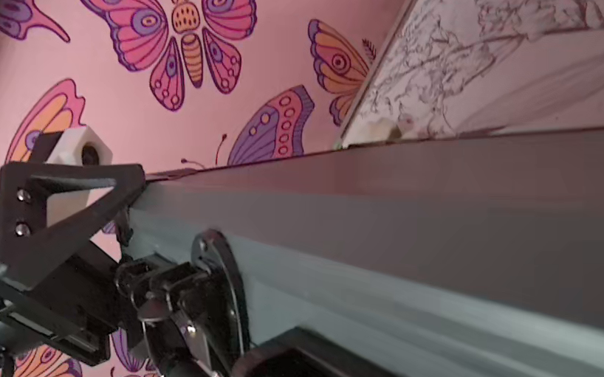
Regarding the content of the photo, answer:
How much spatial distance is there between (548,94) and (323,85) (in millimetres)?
316

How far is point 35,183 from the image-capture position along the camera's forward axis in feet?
0.821

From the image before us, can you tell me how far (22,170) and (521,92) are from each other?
0.365 metres

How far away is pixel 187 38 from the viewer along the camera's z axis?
587 mm

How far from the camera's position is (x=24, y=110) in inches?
20.78

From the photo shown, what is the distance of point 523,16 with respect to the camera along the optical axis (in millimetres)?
463

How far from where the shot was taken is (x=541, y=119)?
1.318 feet

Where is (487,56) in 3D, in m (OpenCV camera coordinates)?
(0.154, -0.100, 0.475)

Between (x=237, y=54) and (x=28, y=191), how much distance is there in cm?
40.2

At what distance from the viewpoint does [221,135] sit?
2.066 ft

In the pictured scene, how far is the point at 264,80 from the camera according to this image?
2.097 feet

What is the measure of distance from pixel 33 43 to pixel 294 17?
0.975 ft

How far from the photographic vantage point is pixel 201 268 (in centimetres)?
14.3

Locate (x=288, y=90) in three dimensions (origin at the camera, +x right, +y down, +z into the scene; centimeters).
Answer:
(-2.3, -11.0, 65.6)

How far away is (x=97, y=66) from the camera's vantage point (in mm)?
551

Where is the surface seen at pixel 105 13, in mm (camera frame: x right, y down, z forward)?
(-213, -171, 544)
